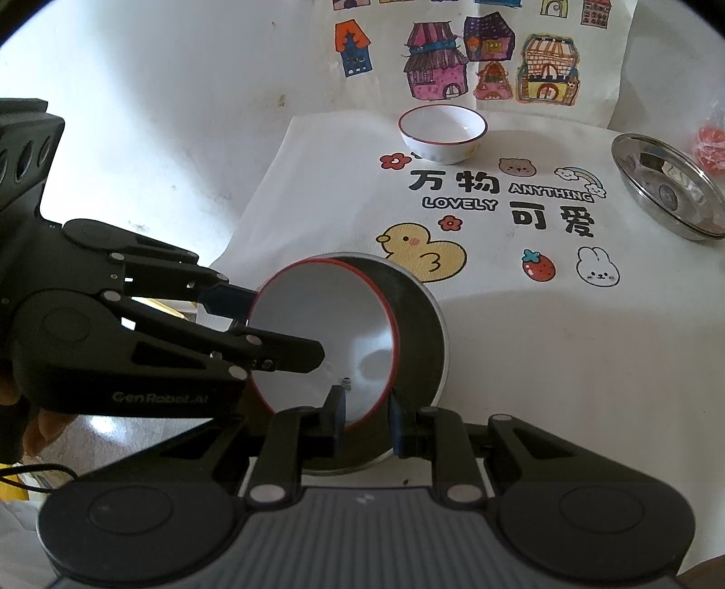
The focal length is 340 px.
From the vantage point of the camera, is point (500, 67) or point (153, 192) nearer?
point (500, 67)

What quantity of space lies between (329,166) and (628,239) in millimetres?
311

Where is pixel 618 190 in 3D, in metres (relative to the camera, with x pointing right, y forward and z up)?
(0.261, 0.258, 0.129)

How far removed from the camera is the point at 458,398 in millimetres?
197

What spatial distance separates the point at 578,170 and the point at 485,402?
27.1cm

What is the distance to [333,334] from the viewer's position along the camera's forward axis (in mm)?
164

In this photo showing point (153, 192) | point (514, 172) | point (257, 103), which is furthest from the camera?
point (153, 192)

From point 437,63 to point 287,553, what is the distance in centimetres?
45.6

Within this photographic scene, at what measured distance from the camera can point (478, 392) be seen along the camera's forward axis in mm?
197

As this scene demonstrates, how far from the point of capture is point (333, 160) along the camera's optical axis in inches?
13.52

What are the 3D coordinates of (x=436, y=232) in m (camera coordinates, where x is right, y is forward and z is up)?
(0.057, 0.266, 0.067)

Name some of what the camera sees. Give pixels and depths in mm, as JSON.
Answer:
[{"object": "small red-rimmed white bowl", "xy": [443, 134], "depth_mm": 324}, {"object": "steel plate", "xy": [422, 326], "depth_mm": 157}]

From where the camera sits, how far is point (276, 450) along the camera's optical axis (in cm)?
7.2

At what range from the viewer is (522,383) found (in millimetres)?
193

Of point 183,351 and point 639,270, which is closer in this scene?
point 183,351

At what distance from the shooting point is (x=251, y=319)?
16.4 cm

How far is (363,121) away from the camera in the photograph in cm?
37.7

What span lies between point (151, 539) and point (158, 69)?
59.8 cm
